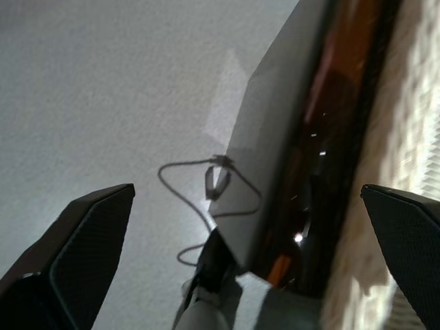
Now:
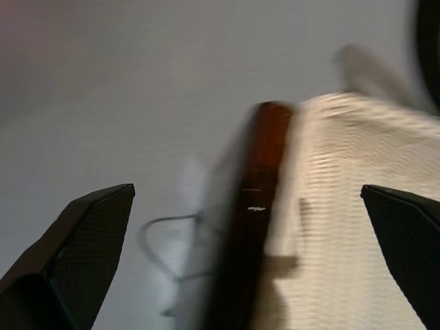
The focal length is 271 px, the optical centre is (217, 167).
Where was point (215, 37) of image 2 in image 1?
out of view
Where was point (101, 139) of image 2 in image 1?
[132, 38]
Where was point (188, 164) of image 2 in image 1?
[229, 65]
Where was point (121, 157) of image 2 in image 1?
[155, 58]
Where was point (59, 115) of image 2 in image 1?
[84, 11]
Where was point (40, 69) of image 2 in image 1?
out of view
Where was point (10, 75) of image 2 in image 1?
out of view
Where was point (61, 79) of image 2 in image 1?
out of view
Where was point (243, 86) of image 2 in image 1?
out of view
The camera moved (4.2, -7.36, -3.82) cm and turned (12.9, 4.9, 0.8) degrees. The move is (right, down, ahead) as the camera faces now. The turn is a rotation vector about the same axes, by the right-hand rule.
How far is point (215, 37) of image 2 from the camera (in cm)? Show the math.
Same point in image 1: out of view, so can't triangulate
Depth: about 72.9 cm
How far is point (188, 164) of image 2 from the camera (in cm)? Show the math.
Same point in image 1: (229, 65)
Lens distortion: small
Corrected for the turn = (229, 65) rotated by (-12.9, -4.9, -0.8) degrees = (205, 130)
Shift in y = 130 - 164 = -34 px
Pixels from centre = 130 - 167 = -37 px
Depth = (focal length * move down - pixels from centre * move ahead) / shift = (271 * (-7.36) - (-37) * (-3.82)) / (-34) = (-1994.56 - 141.34) / (-34) = -2135.9 / (-34) = 62.8 cm
